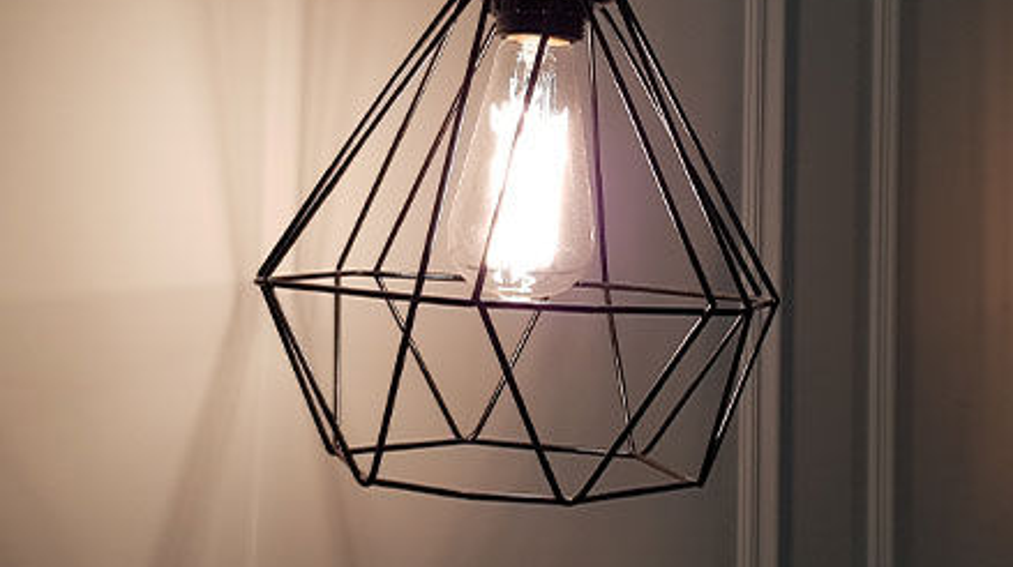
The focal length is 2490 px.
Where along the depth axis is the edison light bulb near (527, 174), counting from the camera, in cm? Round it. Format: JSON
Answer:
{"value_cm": 107}
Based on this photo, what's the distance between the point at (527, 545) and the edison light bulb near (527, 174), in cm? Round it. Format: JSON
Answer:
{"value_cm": 37}
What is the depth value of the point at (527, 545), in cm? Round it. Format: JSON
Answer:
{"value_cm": 138}
